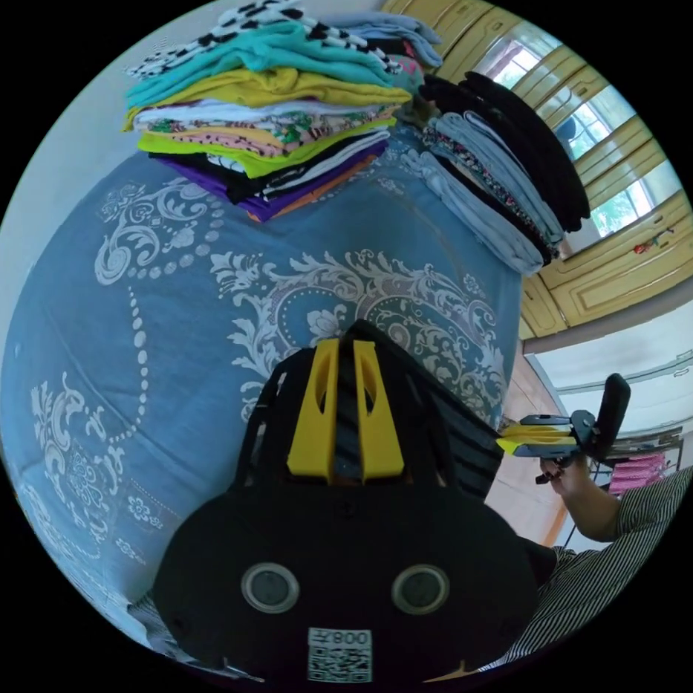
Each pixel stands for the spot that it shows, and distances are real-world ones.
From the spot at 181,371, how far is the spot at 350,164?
about 0.441 metres

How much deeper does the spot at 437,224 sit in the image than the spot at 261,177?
about 0.194 metres

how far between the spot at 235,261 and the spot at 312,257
about 0.114 metres

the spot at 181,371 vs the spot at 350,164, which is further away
the spot at 350,164

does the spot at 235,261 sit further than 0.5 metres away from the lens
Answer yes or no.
no

